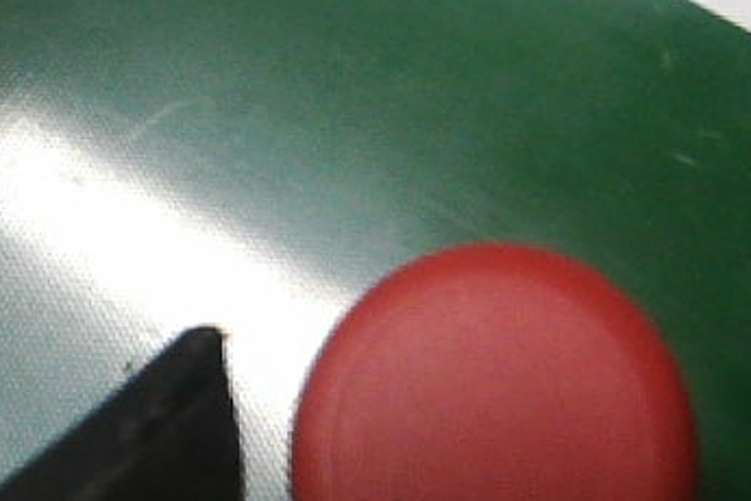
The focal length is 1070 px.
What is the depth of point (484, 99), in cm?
18.9
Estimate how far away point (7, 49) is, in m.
0.190
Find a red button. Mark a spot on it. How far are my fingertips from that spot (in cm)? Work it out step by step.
Where the fingertips would meet: at (531, 400), depth ≈ 11.7 cm
Red button: at (495, 478), depth ≈ 10.0 cm
Forward = object depth - fingertip depth = 10.0 - 11.7 = -1.7 cm
Right of the fingertips ≈ -0.4 cm
Down from the fingertips ≈ 0.3 cm
Straight-line distance = sqrt(forward^2 + right^2 + down^2) = sqrt((-1.7)^2 + (-0.4)^2 + 0.3^2) = 1.8 cm
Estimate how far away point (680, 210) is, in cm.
18.3
